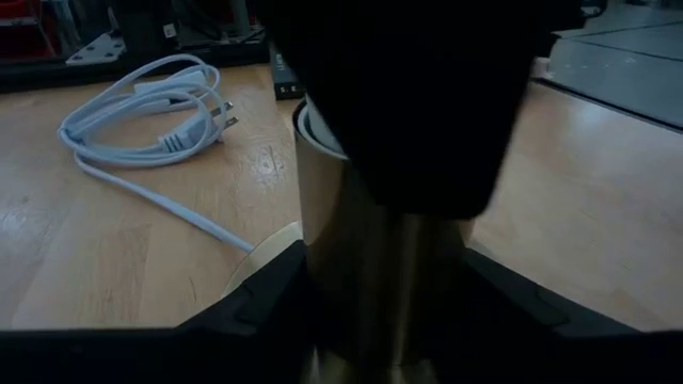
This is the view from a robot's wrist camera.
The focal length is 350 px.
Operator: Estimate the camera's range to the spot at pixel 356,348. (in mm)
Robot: The camera is 85 mm from the spot at pixel 356,348.
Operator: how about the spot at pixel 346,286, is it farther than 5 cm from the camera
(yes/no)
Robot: Yes
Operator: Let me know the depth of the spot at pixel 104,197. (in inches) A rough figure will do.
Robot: Looks like 8 in.
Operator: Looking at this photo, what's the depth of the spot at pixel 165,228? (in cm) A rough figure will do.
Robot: I'd estimate 18 cm.
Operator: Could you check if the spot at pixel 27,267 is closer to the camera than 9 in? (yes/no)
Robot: Yes
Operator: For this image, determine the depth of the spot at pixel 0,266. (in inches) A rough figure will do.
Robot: I'd estimate 6 in.
